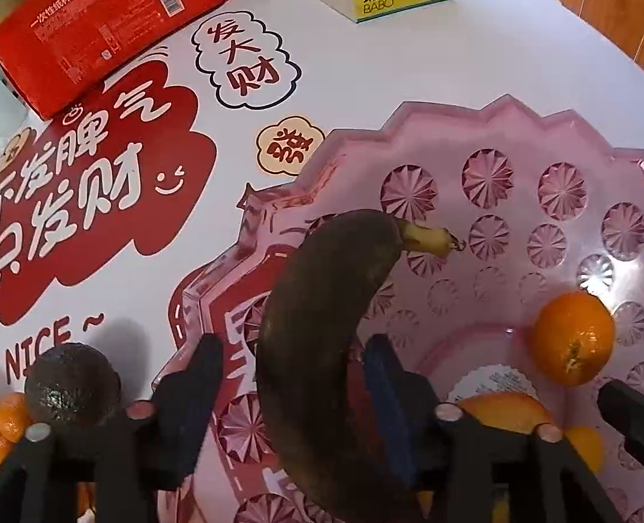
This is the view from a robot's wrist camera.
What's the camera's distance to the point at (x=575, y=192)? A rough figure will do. 15cm from the camera.
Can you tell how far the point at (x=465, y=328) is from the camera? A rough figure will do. It's 17cm away.
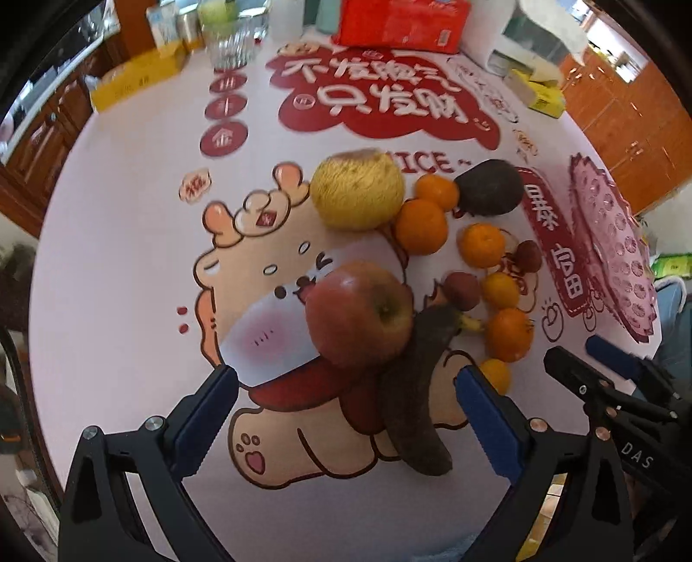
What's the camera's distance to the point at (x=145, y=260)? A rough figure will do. 19cm from the camera.
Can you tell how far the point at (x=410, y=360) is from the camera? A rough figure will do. It's 17cm away.
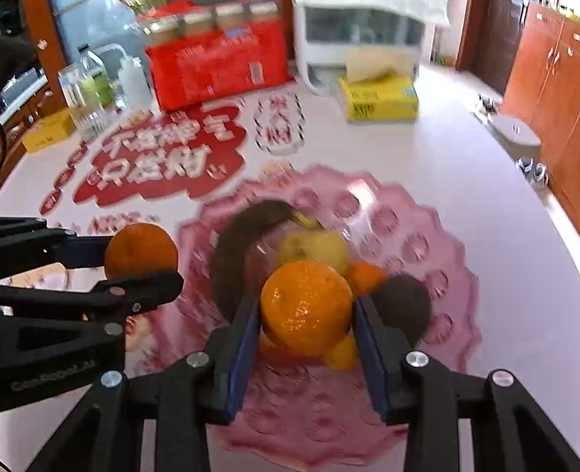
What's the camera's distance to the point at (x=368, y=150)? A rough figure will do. 43cm from the camera.
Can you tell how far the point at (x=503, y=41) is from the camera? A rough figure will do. It's 175cm away.
